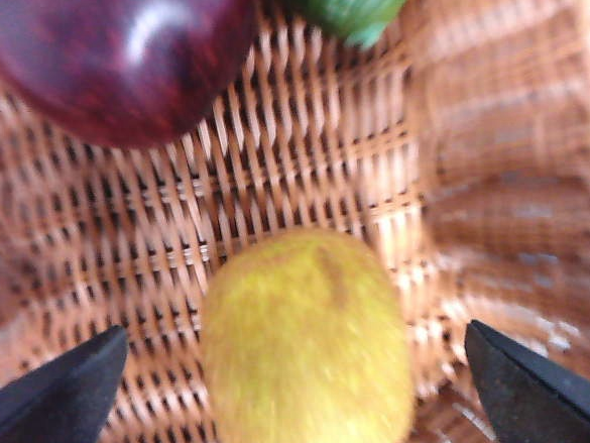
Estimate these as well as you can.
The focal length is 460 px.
> The spot at pixel (213, 20) or the spot at pixel (136, 255), which one's closer?
The spot at pixel (213, 20).
> I'd like the distance from the camera to the golden fruit near (305, 351).
109 mm.
> The spot at pixel (208, 435) and the spot at pixel (539, 243): which one is nearer to the camera?
The spot at pixel (539, 243).
